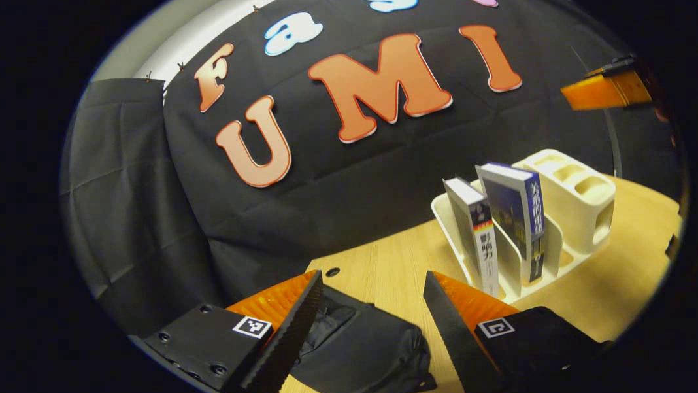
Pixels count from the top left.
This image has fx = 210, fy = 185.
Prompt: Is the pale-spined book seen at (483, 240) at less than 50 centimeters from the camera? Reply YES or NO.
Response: YES

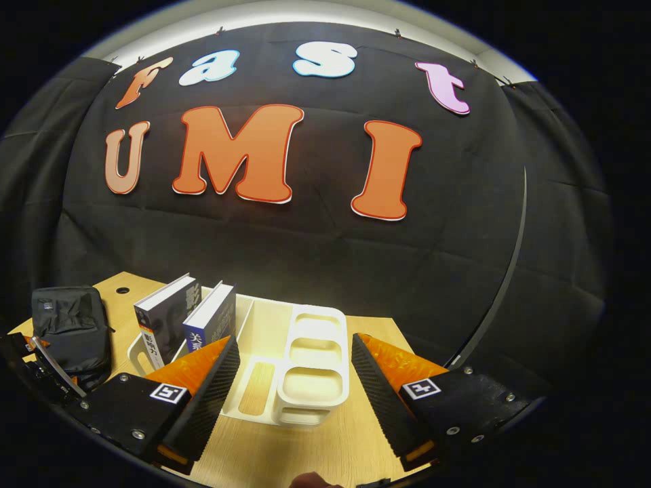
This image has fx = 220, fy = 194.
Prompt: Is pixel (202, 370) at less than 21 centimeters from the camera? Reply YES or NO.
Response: YES

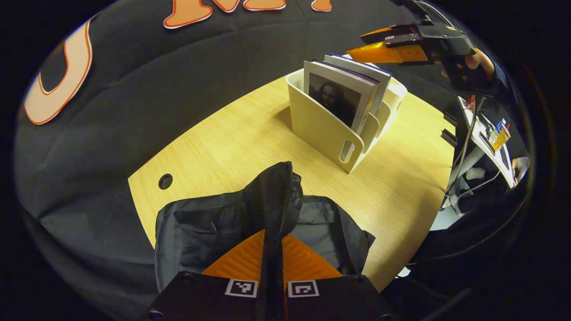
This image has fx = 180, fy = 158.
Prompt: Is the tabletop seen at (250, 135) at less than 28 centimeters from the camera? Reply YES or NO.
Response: NO

